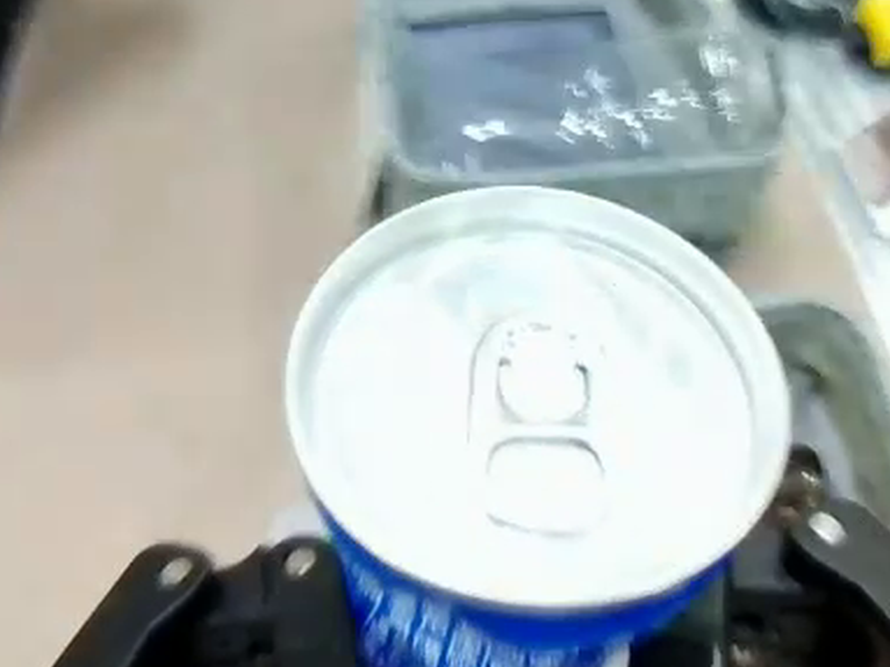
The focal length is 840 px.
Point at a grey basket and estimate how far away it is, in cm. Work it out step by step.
Pixel: (670, 133)
Opposite edges: (366, 46), (778, 82)
Apparent span = √((778 − 366)² + (82 − 46)²) = 414 px
Actual span ≈ 22.1 cm
Distance from the camera = focal length × actual span ÷ apparent span = 840 × 22.1 ÷ 414 = 44.8 cm
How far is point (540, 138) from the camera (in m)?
0.45
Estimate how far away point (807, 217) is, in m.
0.51
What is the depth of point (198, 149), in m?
0.57
